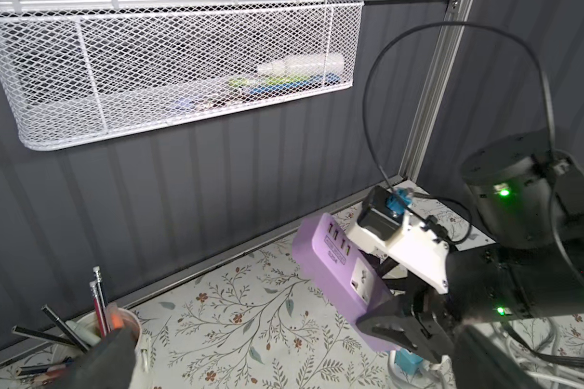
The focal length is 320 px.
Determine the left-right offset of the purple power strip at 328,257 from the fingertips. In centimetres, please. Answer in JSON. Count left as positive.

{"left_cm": -4}

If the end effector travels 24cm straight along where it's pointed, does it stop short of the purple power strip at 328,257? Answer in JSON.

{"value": false}

